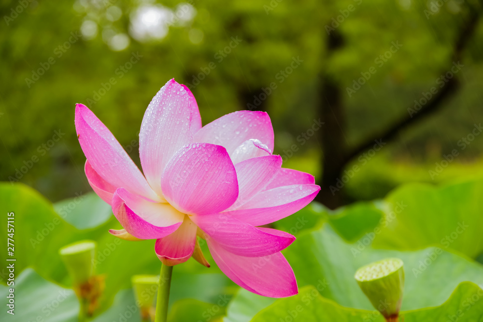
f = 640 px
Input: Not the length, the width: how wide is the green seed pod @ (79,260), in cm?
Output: I'd say 5.7 centimetres.
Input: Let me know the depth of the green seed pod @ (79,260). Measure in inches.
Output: Maybe 46.3 inches.
